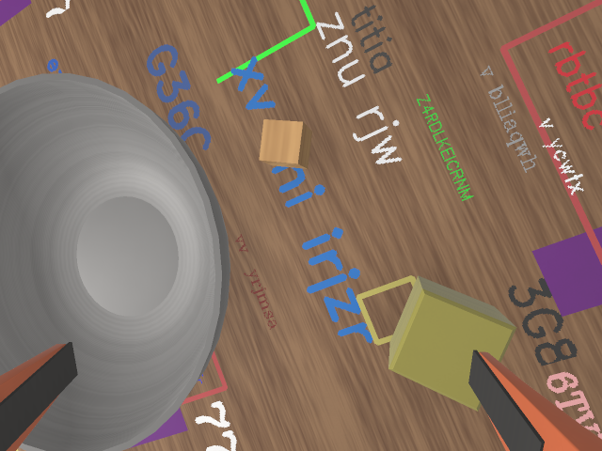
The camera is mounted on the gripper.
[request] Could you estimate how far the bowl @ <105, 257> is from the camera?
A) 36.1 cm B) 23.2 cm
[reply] B
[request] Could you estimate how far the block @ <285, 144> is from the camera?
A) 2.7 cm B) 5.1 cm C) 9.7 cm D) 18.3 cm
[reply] D
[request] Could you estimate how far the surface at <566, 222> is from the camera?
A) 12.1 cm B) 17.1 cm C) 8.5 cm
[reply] B
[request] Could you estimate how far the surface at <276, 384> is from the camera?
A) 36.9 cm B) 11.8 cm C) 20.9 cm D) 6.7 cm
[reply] C
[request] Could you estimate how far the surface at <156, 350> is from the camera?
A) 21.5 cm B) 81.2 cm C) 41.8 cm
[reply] A
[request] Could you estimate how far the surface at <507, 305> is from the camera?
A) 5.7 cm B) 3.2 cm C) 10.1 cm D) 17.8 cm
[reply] D
